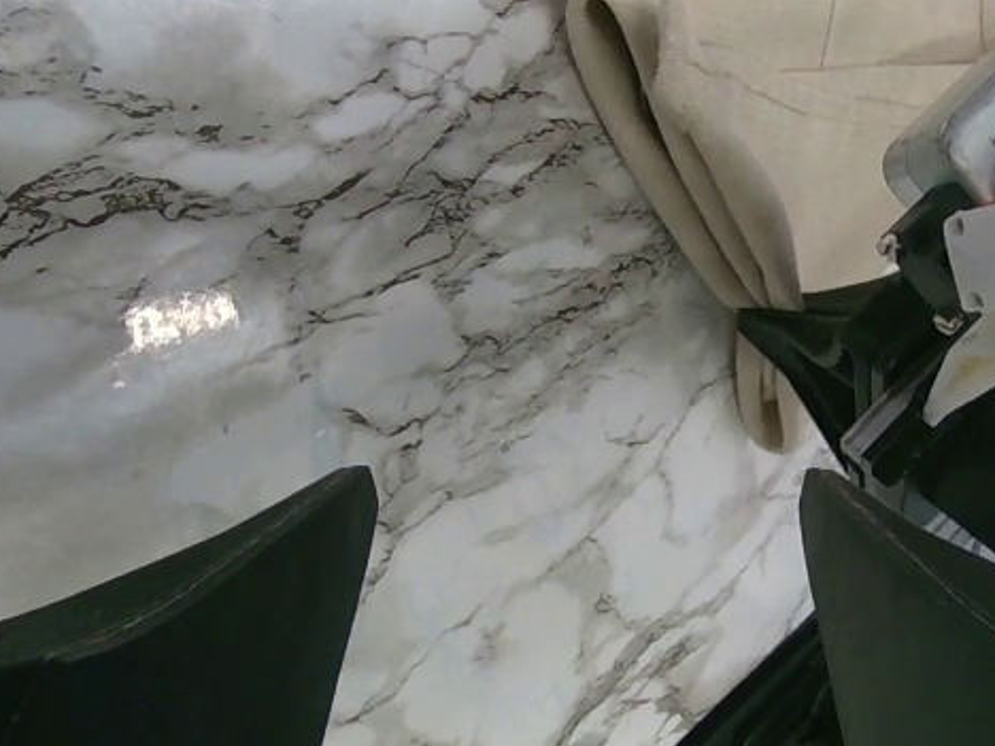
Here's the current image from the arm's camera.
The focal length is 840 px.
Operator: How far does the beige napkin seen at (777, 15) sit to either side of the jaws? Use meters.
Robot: Right: 0.063 meters
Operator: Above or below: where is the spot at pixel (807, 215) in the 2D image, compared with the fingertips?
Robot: Above
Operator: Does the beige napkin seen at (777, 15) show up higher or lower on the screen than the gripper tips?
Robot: Higher
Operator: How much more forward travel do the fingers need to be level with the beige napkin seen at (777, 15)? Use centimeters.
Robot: ~21.1 centimeters
